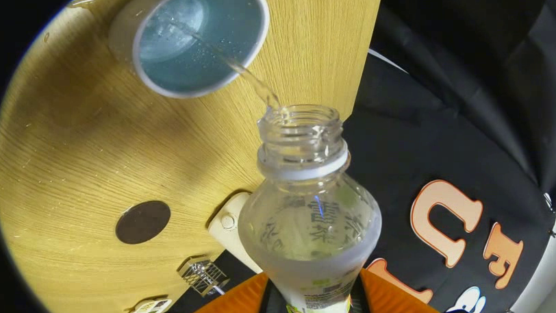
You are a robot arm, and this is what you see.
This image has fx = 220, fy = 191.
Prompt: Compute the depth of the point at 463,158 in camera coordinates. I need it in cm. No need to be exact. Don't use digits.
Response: Sixty-nine centimetres.

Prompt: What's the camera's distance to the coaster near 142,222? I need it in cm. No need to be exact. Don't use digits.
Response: Thirty-one centimetres.

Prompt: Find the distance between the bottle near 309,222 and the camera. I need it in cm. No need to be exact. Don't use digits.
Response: Eight centimetres.

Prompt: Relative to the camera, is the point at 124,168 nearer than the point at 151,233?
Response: Yes.

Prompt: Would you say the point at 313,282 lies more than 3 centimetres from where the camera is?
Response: Yes.

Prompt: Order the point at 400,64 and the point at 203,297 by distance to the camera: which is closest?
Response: The point at 203,297.

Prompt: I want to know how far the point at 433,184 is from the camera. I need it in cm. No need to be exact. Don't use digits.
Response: Sixty-six centimetres.

